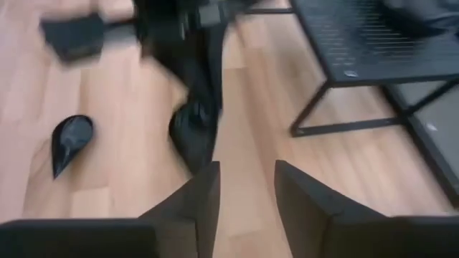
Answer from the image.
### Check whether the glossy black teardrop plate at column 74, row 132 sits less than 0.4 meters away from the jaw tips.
Yes.

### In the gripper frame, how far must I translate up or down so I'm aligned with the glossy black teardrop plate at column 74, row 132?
Down: 0.054 meters.

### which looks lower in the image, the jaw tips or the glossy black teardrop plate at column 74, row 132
The jaw tips.

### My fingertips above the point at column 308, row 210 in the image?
Yes.

